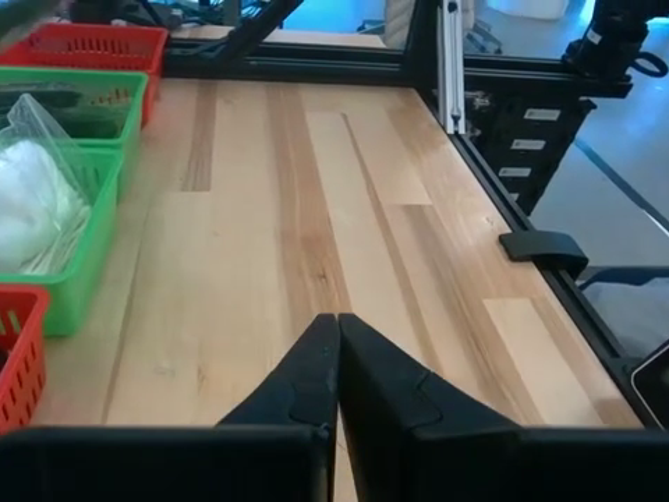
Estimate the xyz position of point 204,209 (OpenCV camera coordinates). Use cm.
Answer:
(-9.7, -3.1, 33.0)

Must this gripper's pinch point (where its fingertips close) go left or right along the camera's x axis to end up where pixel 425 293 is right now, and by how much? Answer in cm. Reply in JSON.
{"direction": "right", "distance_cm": 5.6}

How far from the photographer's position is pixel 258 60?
50.9cm

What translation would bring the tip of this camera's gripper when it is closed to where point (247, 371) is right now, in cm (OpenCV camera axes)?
(-4.8, 4.4, 12.5)

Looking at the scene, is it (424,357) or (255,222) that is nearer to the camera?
(424,357)

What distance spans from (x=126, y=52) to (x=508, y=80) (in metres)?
0.436

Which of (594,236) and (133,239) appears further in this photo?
(594,236)

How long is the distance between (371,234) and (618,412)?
179 mm

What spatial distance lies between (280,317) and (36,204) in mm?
144

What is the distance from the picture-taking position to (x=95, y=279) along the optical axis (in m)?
0.251

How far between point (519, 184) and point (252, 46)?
0.410m

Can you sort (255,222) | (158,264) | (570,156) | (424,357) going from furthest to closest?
(570,156) > (255,222) > (158,264) > (424,357)

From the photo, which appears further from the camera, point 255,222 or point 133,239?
point 255,222

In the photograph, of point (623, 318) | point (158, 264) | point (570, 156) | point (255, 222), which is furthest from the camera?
point (570, 156)

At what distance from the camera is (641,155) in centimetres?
249.0

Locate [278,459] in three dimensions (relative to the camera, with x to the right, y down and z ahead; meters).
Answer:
(-0.004, 0.016, 0.034)

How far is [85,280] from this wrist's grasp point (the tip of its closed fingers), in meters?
0.176

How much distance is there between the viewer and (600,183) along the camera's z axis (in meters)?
2.206

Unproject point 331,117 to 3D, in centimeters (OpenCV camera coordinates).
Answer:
(-0.5, -13.6, 46.4)

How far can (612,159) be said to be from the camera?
2410 millimetres

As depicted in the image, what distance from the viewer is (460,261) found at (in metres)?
0.326

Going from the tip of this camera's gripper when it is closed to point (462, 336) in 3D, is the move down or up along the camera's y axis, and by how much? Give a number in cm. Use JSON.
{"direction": "down", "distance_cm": 3.1}

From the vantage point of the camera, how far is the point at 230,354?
0.241 metres

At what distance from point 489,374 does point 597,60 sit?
1.658 feet

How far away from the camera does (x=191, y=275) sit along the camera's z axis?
27.9 centimetres

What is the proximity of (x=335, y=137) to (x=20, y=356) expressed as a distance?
333mm

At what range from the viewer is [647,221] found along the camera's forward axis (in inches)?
79.43
